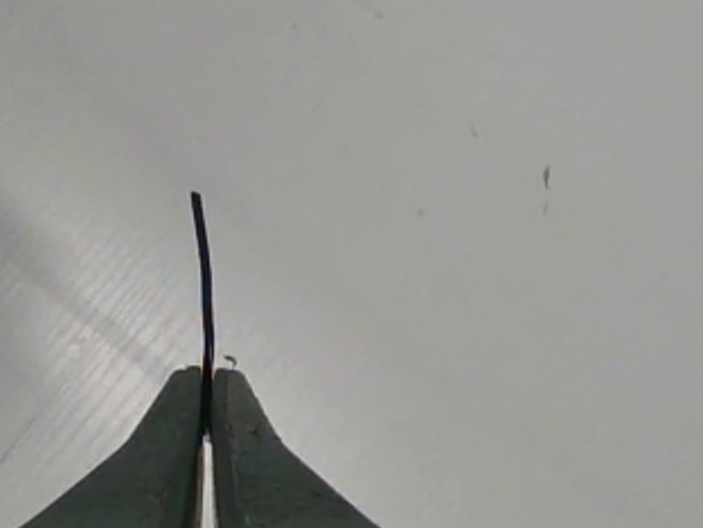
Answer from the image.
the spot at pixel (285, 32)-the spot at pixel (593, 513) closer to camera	the spot at pixel (285, 32)
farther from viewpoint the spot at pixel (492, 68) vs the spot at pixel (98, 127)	the spot at pixel (492, 68)
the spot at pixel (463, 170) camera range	307 mm
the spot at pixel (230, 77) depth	269 mm
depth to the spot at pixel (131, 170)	258 mm
